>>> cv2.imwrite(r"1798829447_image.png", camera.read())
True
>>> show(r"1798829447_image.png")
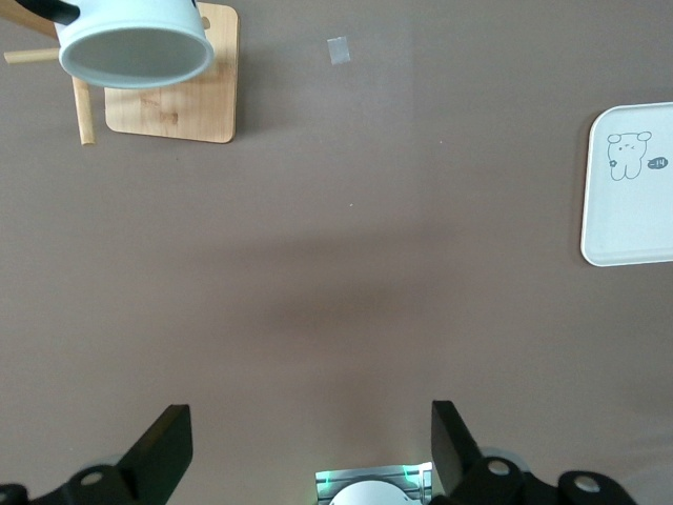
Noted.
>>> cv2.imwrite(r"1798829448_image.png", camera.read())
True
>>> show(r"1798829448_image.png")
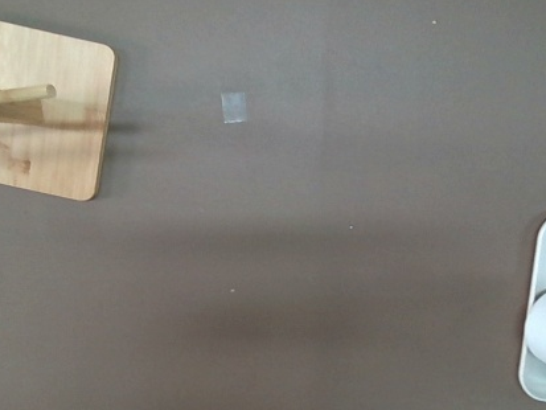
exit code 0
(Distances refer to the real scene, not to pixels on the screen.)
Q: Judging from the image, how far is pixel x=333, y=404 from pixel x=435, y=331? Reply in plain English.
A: The vector from pixel x=333, y=404 to pixel x=435, y=331 has a length of 14.2 cm.
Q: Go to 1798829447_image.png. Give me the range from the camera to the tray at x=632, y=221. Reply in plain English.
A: From where the picture was taken, the tray at x=632, y=221 is about 57.5 cm away.
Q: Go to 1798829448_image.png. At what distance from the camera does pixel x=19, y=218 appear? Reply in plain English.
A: The camera is separated from pixel x=19, y=218 by 54.7 cm.
